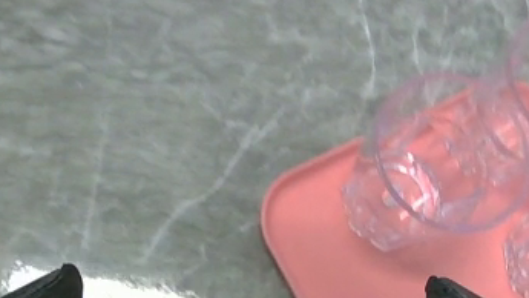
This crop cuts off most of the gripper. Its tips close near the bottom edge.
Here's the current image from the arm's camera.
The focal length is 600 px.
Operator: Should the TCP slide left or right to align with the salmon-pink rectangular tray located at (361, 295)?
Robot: Right
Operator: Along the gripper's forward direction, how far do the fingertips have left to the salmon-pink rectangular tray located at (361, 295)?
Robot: 11.3 cm
